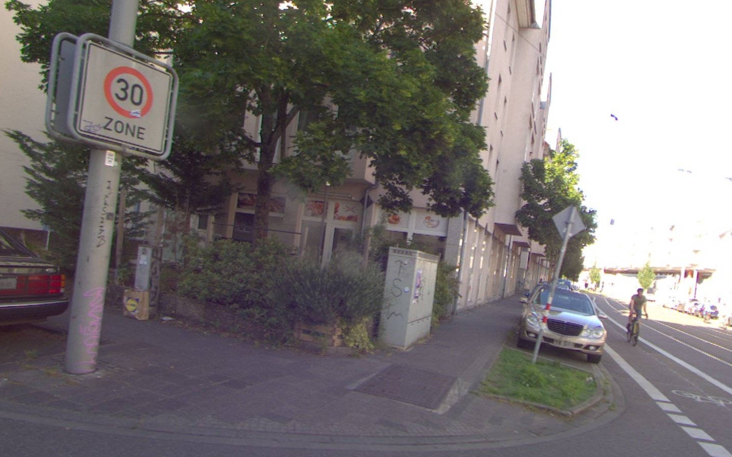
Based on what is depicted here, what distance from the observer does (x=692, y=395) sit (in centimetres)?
798

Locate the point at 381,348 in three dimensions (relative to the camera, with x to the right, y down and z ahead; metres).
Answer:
(0.27, 1.91, 8.13)

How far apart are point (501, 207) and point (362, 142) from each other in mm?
16868

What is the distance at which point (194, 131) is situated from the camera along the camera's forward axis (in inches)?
317

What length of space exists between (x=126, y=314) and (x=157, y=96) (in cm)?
403

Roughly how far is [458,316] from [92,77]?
43.4 feet

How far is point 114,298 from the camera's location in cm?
925

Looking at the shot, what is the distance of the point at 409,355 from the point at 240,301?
9.28 feet

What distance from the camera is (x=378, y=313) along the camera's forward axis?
7623 millimetres

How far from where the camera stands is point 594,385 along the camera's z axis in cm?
762

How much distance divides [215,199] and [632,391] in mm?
12864

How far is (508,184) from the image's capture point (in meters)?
23.0

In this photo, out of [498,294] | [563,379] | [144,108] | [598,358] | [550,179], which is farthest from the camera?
[498,294]

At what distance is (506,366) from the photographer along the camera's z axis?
332 inches

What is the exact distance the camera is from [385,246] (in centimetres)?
1041

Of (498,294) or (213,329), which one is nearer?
(213,329)

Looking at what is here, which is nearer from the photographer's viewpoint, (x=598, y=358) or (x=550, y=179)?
(x=598, y=358)

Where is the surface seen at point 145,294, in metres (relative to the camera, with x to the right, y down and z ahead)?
(-3.59, 1.05, 8.49)

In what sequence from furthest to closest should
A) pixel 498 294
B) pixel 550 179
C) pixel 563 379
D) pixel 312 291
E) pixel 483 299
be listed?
pixel 498 294
pixel 483 299
pixel 550 179
pixel 563 379
pixel 312 291

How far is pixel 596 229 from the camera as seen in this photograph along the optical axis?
34.0m

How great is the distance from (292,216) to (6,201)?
1096 cm

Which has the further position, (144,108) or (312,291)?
(312,291)

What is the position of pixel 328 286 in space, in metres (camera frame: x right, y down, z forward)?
(-0.53, 0.80, 7.13)
